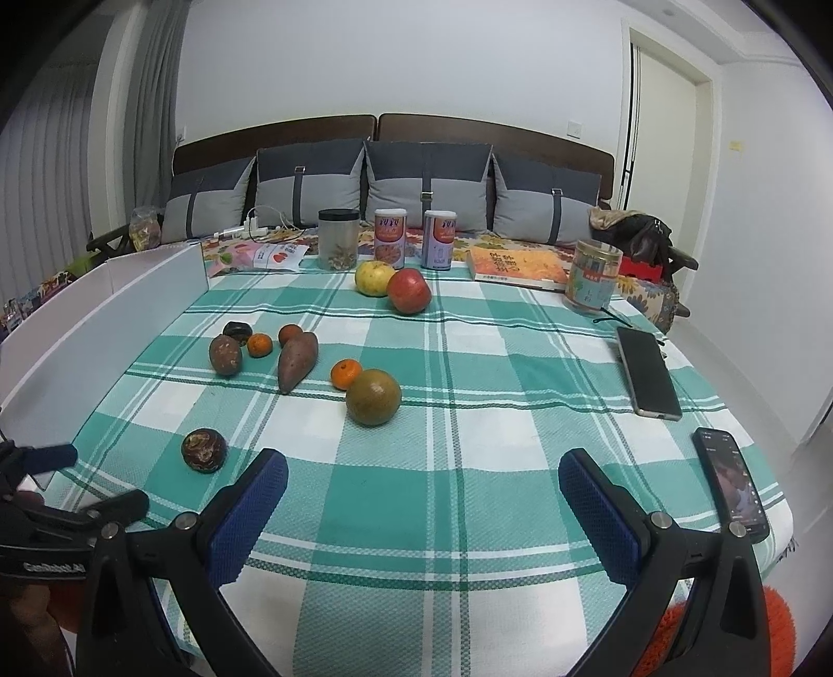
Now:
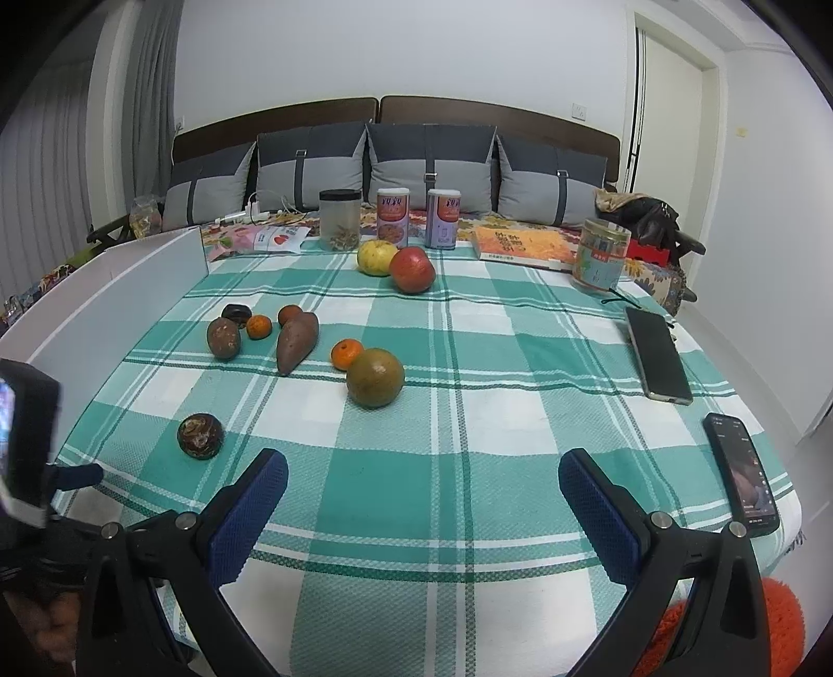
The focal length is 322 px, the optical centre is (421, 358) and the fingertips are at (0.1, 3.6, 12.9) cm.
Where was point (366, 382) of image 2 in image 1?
[365, 401]
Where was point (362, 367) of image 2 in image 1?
[361, 387]
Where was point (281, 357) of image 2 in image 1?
[282, 376]
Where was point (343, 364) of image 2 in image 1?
[342, 384]
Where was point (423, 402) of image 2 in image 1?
[419, 421]
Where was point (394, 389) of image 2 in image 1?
[392, 409]
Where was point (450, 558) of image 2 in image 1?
[445, 568]
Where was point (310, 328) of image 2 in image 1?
[310, 348]
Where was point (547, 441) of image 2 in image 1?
[538, 458]
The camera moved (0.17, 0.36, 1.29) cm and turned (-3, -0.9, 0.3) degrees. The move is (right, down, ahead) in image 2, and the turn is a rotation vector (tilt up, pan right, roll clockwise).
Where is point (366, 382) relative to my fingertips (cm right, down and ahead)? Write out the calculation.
Same point in image 1: (365, 401)
Lens distortion: small
With the camera's turn undone = (365, 401) rotated by (3, 0.9, -0.3) degrees = (371, 384)
Shift in x = 371 − 366 = 5 px, too small to triangulate
Depth by eye ≈ 25.2 cm
Right of the camera = (x − centre x) × depth ÷ focal length = (366 − 421) × 25.2 ÷ 322 = -4.3 cm
Down from the camera = (y − centre y) × depth ÷ focal length = (382 − 358) × 25.2 ÷ 322 = 1.9 cm
From the fingertips = (right, down, depth) − fingertips = (-4.3, 1.9, 25.2) − (0.1, 3.6, 12.9) = (-4.4, -1.7, 12.3) cm
Would closing now pinch that exact spot? no
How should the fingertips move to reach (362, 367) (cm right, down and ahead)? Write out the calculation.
Same point in image 1: (361, 387)
Lens distortion: small
With the camera's turn undone = (361, 387) rotated by (3, 0.9, -0.3) degrees = (367, 370)
Shift in x = 367 − 362 = 5 px, too small to triangulate
Depth by eye ≈ 25.6 cm
Right of the camera = (x − centre x) × depth ÷ focal length = (362 − 421) × 25.6 ÷ 322 = -4.7 cm
Down from the camera = (y − centre y) × depth ÷ focal length = (367 − 358) × 25.6 ÷ 322 = 0.7 cm
From the fingertips = (right, down, depth) − fingertips = (-4.7, 0.7, 25.6) − (0.1, 3.6, 12.9) = (-4.8, -2.9, 12.7) cm
Would closing now pinch that exact spot? no
